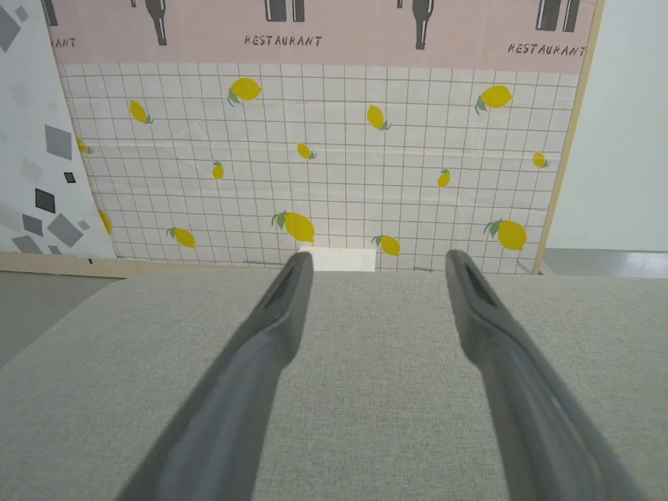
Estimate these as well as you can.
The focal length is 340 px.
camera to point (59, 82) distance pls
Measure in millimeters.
approximately 868 millimeters

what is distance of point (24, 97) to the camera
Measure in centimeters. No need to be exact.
approximately 90 centimeters

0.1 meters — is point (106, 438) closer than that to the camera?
no

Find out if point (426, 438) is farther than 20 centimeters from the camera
yes

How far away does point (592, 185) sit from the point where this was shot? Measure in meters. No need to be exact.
approximately 0.98 meters

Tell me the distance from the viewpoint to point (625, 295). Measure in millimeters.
approximately 379 millimeters

